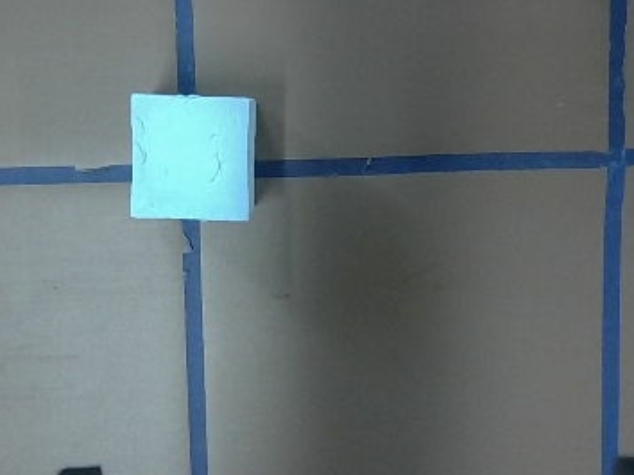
1. How far from the camera would you say the surface at (480, 470) is? Roughly is fine. Answer in a sentence.
The distance from the camera to the surface at (480, 470) is 0.50 m.
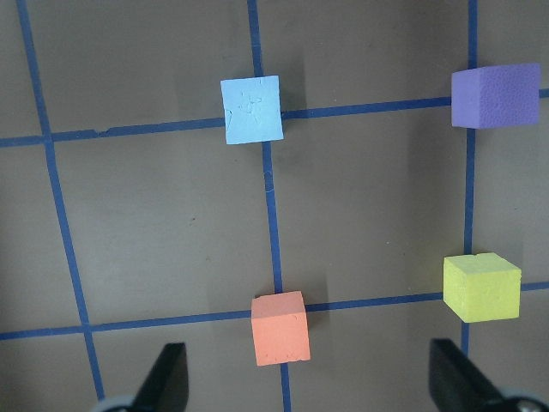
2. How far from the camera would you say the surface at (198, 215) is? Roughly is fine. Answer in a sentence.
The distance from the camera to the surface at (198, 215) is 0.47 m.
